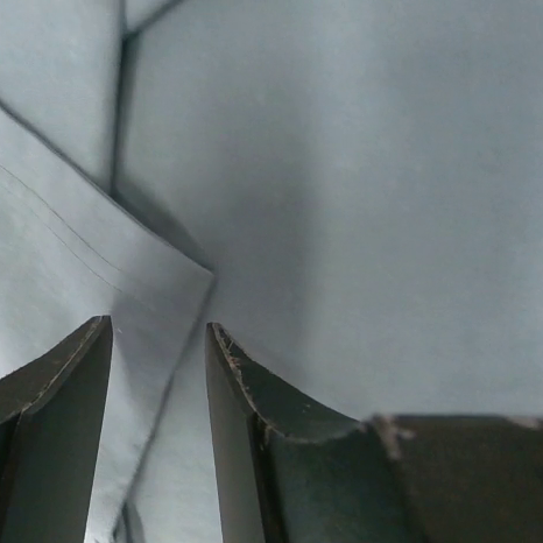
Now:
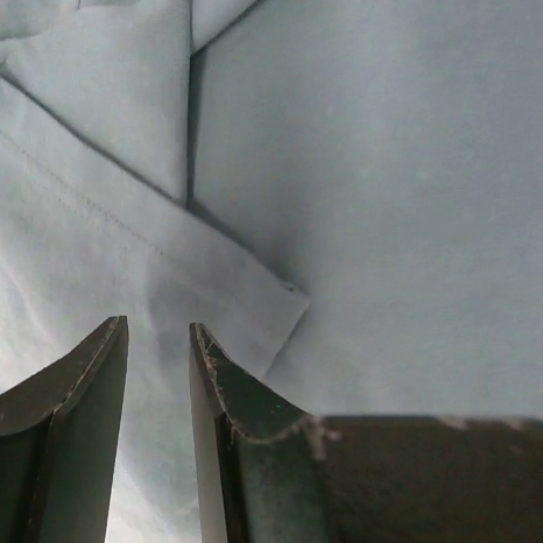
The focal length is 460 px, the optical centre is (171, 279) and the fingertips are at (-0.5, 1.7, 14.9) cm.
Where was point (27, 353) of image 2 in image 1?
out of view
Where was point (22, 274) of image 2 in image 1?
out of view
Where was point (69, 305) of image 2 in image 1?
out of view
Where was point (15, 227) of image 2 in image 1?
out of view
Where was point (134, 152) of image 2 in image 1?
[59, 126]
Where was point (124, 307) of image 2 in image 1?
[45, 285]
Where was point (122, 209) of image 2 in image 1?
[43, 184]
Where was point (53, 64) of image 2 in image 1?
out of view
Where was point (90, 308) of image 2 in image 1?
[12, 284]
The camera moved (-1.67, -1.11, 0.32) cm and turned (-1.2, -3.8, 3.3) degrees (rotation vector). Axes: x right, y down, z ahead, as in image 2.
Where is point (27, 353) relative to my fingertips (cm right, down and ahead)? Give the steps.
Same point in image 1: out of view, so can't triangulate
Estimated depth ≈ 21.2 cm
Right of the camera = (x - centre x) × depth / focal length = (27 - 171) × 21.2 / 460 = -6.6 cm
Down from the camera = (y - centre y) × depth / focal length = (353 - 279) × 21.2 / 460 = 3.4 cm
Offset = (right, down, depth) - fingertips = (-6.6, 3.4, 21.2) - (-0.5, 1.7, 14.9) = (-6.1, 1.7, 6.3) cm
Would closing now pinch that exact spot? no
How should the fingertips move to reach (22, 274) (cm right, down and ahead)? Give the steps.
Same point in image 1: out of view, so can't triangulate
Estimated depth ≈ 18.7 cm
Right of the camera = (x - centre x) × depth / focal length = (22 - 171) × 18.7 / 460 = -6.1 cm
Down from the camera = (y - centre y) × depth / focal length = (274 - 279) × 18.7 / 460 = -0.2 cm
Offset = (right, down, depth) - fingertips = (-6.1, -0.2, 18.7) - (-0.5, 1.7, 14.9) = (-5.6, -1.9, 3.8) cm
Would closing now pinch that exact spot? no
